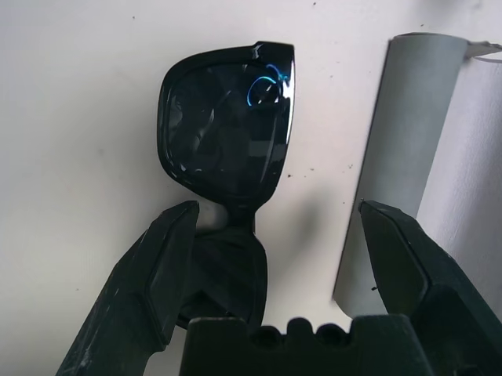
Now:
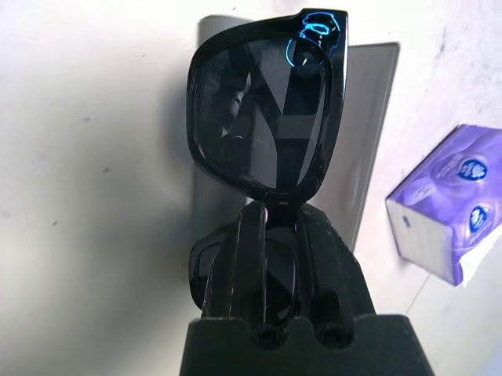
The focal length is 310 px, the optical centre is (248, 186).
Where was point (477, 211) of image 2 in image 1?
out of view
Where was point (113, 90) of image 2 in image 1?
[313, 105]
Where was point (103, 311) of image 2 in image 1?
hidden
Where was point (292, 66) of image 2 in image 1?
moved
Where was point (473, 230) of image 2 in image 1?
out of view
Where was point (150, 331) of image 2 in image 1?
hidden
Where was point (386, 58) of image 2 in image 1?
out of view
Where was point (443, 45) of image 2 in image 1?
out of view
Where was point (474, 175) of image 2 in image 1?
out of view
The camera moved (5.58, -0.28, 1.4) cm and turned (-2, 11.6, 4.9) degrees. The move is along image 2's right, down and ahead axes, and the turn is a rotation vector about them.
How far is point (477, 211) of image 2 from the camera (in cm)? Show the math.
In image 1: out of view, so can't triangulate
Estimated depth ≈ 24.6 cm
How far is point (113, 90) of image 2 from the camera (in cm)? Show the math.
In image 1: (313, 105)
Lens distortion: small
With the camera's turn undone = (313, 105) rotated by (2, -11.6, -4.9) degrees = (242, 92)
Parallax in x = 242 - 113 = 129 px
Pixels from centre = 242 - 248 = -6 px
Depth = (focal length · move right - pixels from centre · move ahead) / parallax = (310 · 5.58 - (-6) · 1.4) / 129 = (1729.8 - (-8.4)) / 129 = 1738.2 / 129 = 13.5 cm
